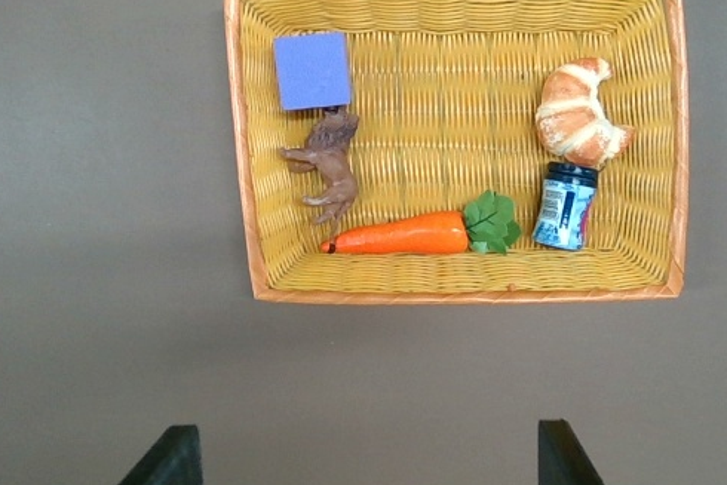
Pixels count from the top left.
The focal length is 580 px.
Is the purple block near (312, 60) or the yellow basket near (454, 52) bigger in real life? yellow basket
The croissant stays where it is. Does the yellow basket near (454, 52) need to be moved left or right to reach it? right
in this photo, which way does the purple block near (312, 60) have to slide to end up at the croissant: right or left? right
